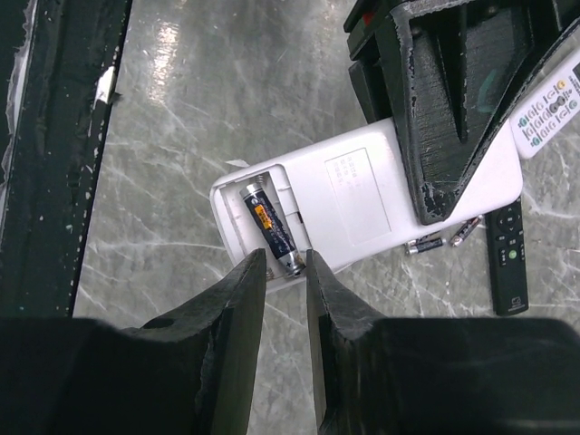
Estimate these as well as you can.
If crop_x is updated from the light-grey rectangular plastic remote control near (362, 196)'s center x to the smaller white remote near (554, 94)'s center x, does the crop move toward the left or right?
Right
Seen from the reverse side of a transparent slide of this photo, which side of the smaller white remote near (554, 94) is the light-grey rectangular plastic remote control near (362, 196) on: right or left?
Right
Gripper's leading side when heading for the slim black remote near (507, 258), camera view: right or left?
Right
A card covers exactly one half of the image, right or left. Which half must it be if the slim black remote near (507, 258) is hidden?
Right
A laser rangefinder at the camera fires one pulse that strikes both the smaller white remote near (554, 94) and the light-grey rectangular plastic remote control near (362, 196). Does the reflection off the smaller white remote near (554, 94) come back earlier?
No
